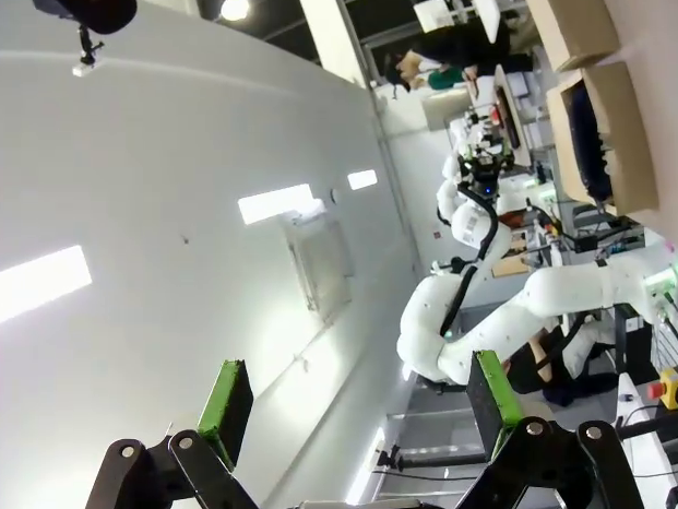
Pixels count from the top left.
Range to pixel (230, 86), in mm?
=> 2687
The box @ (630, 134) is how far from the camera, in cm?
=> 48.5
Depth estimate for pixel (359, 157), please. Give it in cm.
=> 493.0
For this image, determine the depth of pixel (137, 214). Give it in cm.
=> 179.1
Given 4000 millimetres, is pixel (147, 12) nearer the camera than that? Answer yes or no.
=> yes
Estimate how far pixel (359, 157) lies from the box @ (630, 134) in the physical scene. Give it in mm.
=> 4567
